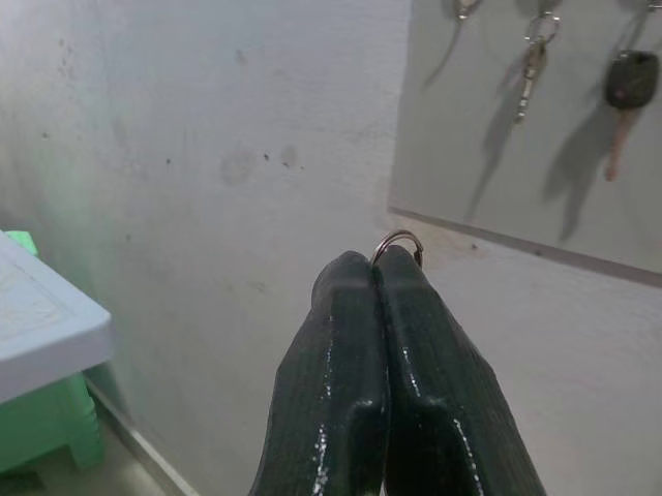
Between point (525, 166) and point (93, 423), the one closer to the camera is point (525, 166).
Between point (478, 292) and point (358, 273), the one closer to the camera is point (358, 273).
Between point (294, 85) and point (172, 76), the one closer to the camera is point (294, 85).
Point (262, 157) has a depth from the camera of 20.3 inches.
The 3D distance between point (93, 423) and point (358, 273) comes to 49.1 inches.
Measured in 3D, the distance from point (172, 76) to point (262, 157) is 8.5 inches.
